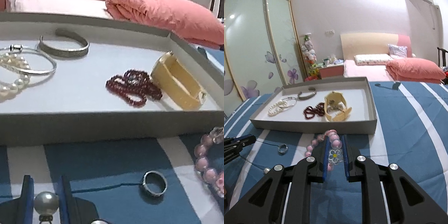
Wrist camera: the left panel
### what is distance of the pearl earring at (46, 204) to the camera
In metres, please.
0.105 metres, roughly.

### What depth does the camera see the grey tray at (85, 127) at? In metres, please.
0.169 metres from the camera.

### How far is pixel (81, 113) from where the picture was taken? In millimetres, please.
Close to 157 millimetres.

